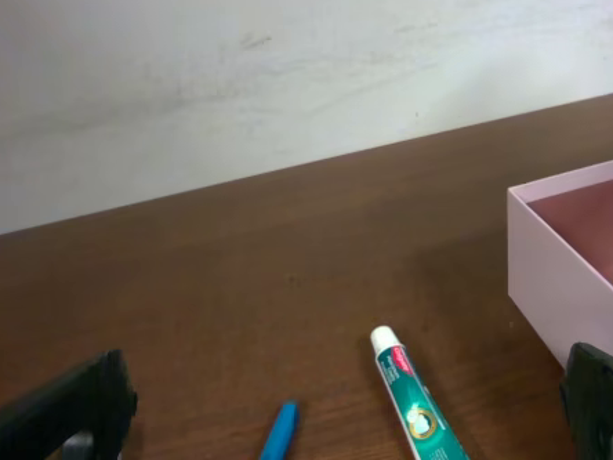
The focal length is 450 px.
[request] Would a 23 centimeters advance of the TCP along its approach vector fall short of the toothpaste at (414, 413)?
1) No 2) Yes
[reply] 1
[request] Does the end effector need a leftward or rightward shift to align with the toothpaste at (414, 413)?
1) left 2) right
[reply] 2
